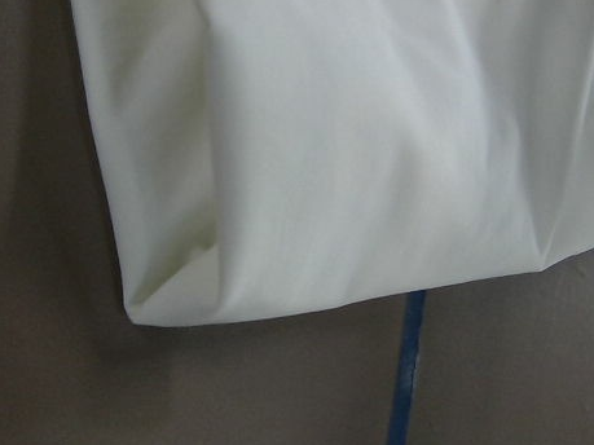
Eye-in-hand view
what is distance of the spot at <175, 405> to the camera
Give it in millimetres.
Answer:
Around 205 millimeters
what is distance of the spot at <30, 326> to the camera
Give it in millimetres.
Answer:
Around 185 millimeters
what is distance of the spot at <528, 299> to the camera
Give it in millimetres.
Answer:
Around 293 millimeters
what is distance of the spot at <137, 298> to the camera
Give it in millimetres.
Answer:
Around 196 millimeters
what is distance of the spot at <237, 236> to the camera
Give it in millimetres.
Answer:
Around 171 millimeters
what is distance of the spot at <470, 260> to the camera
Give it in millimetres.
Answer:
Around 255 millimeters
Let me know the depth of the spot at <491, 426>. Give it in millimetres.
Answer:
Around 277 millimeters
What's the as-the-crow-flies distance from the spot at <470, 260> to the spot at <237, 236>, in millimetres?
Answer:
Around 124 millimeters
